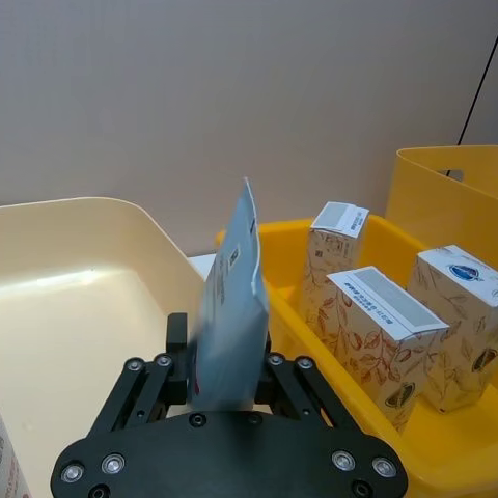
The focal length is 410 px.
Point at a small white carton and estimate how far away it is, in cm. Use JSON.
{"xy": [382, 334], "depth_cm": 21.0}
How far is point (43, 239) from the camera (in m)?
0.371
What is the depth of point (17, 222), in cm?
35.6
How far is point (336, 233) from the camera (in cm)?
29.7
